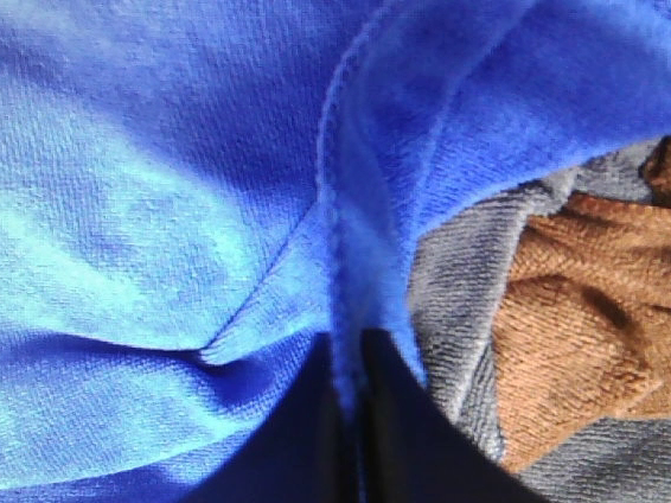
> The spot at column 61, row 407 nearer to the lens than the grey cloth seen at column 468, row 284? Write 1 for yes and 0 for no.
0
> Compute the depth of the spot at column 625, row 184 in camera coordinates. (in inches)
5in
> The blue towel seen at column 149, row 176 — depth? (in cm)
14cm
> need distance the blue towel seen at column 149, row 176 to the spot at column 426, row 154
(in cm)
7cm
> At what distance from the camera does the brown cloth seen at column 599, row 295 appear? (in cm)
14cm
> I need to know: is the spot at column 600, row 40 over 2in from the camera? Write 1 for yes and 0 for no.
1
